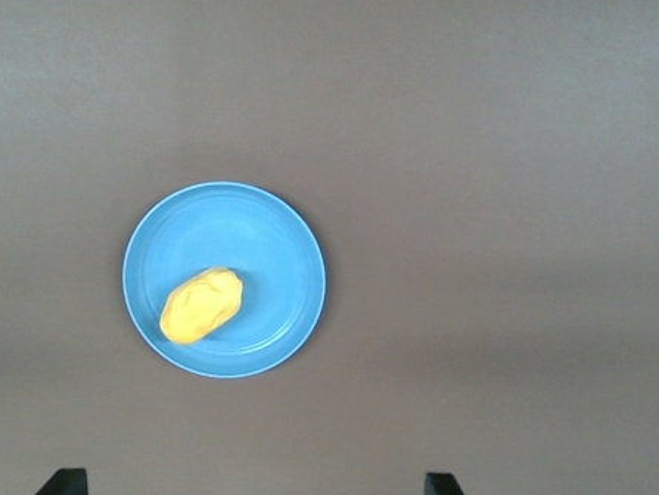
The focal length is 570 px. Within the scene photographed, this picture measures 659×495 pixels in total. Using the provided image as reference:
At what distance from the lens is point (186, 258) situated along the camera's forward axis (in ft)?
1.864

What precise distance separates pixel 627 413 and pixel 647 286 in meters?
0.141

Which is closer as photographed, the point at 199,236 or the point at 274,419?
the point at 199,236

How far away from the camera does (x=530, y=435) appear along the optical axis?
0.622m

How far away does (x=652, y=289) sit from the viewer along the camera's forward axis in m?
0.601

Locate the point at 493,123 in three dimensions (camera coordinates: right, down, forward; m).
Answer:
(0.157, -0.120, 0.564)

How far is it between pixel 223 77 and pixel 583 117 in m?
0.348

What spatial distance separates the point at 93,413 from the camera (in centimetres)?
59.7

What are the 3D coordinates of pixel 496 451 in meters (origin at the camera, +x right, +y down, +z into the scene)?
(0.182, 0.225, 0.624)

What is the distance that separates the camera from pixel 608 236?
0.589 m

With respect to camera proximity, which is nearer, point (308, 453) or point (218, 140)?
point (218, 140)

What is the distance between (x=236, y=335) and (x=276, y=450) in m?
0.140

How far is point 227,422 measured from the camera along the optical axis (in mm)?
605

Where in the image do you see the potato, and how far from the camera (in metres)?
[201,304], 0.524 metres

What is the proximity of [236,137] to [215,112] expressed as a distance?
0.100ft

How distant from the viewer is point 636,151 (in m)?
0.576

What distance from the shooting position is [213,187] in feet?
1.815
